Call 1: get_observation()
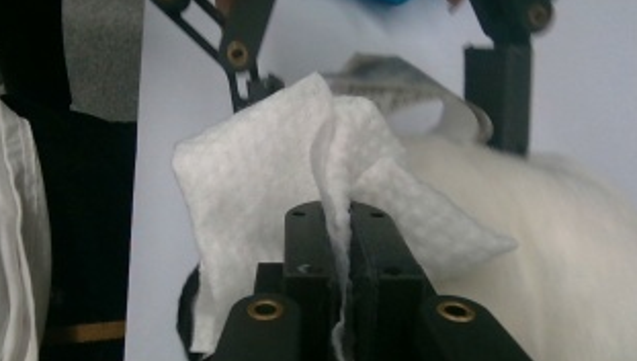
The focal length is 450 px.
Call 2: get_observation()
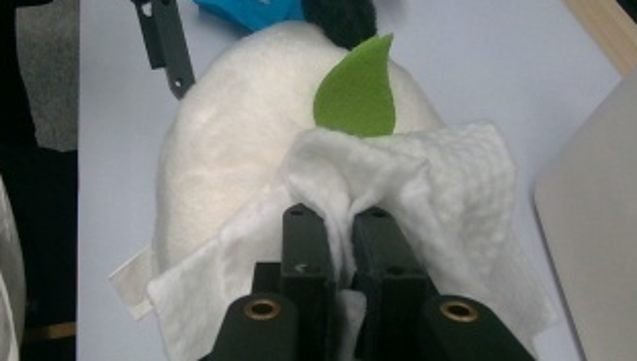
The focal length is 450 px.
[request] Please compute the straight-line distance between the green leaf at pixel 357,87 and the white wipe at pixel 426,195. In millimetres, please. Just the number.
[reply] 46
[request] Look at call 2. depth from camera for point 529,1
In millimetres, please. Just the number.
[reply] 507
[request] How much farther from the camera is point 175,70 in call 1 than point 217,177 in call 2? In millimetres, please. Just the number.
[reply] 169
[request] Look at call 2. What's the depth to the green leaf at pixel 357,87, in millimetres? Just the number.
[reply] 137
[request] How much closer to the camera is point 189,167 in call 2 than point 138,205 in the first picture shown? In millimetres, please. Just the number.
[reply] 106
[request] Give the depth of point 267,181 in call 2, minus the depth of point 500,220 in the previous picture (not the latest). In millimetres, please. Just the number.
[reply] 20
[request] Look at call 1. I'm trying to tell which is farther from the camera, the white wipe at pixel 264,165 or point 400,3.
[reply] point 400,3
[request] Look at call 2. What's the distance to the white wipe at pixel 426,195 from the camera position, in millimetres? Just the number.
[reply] 106
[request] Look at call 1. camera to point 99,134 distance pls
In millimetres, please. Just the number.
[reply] 370
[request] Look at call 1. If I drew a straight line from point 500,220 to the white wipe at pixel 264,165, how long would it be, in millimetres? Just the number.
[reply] 54
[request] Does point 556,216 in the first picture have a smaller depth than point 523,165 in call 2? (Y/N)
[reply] Y
